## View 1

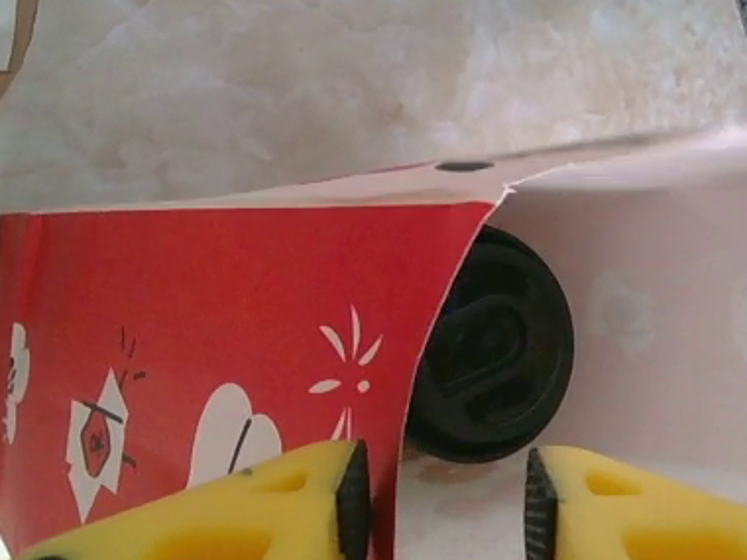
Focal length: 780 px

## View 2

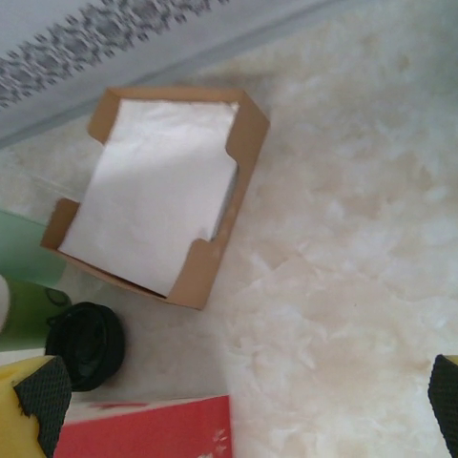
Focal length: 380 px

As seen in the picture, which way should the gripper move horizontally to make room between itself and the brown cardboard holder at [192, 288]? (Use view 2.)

right

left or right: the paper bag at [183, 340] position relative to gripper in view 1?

left

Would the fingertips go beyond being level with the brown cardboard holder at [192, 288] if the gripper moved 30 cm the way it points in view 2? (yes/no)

yes

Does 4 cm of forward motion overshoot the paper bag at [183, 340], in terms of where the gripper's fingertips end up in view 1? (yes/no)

no

